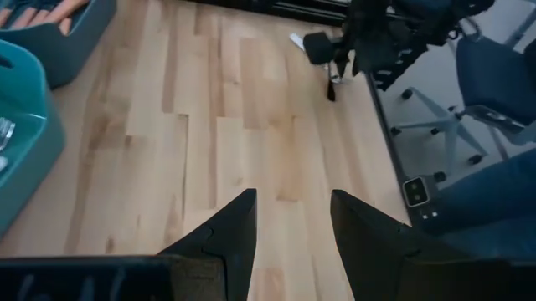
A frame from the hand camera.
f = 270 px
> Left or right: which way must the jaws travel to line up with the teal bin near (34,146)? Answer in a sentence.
I'm going with left.
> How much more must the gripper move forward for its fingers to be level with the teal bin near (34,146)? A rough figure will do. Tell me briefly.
Roughly 174 millimetres.
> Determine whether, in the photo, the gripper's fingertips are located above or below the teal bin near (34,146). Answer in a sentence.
The gripper's fingertips appear below the teal bin near (34,146) in the photo.
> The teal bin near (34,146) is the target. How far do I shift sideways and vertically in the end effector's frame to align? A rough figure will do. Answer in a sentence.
Move the gripper 263 millimetres left and 36 millimetres down.
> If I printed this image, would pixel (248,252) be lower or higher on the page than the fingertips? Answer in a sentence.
In the image, pixel (248,252) appears lower than the fingertips.
